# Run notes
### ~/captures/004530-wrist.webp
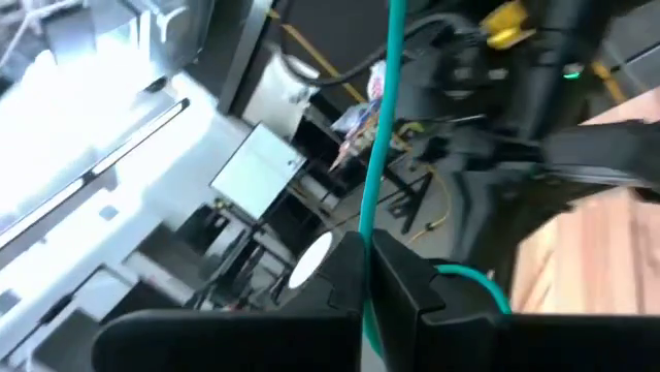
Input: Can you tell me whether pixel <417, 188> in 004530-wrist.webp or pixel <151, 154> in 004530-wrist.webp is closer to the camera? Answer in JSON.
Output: {"answer": "pixel <417, 188> in 004530-wrist.webp"}
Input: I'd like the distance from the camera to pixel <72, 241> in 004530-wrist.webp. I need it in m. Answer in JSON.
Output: {"answer_m": 3.41}
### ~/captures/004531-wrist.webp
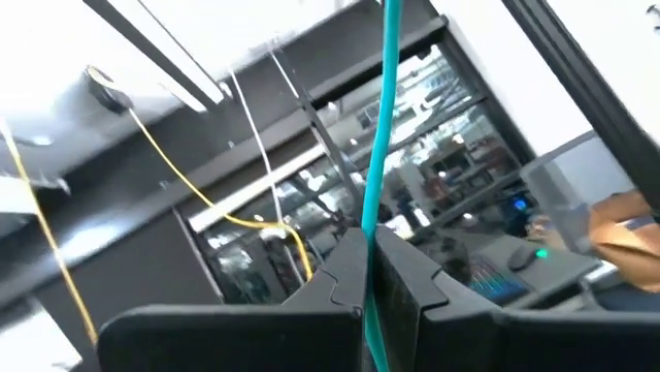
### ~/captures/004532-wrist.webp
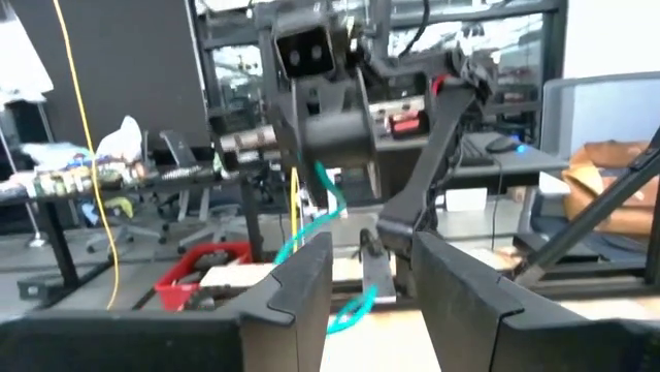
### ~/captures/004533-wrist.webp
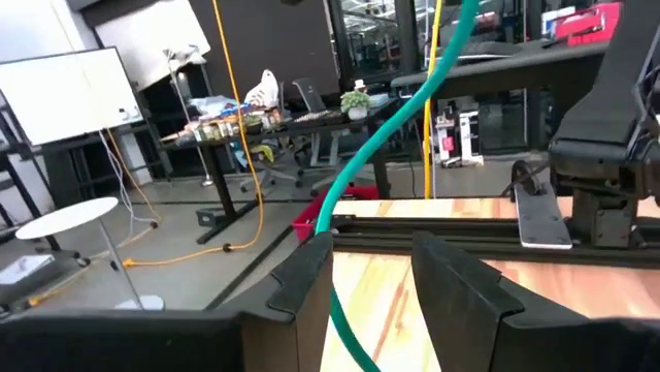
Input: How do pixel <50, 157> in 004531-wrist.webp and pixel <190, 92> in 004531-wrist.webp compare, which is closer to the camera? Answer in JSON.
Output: {"answer": "pixel <190, 92> in 004531-wrist.webp"}
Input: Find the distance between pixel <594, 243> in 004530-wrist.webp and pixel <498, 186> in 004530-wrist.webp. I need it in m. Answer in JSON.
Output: {"answer_m": 0.32}
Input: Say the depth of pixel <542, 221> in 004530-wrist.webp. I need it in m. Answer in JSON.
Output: {"answer_m": 0.20}
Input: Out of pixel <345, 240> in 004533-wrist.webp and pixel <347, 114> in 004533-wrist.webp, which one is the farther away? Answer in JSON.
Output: {"answer": "pixel <347, 114> in 004533-wrist.webp"}
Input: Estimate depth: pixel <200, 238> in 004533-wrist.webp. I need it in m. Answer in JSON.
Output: {"answer_m": 2.66}
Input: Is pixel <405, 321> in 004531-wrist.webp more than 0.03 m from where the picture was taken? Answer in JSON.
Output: {"answer": true}
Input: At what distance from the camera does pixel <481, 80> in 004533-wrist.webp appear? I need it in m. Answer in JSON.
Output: {"answer_m": 0.73}
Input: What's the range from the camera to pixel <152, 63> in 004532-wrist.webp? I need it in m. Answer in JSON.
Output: {"answer_m": 3.12}
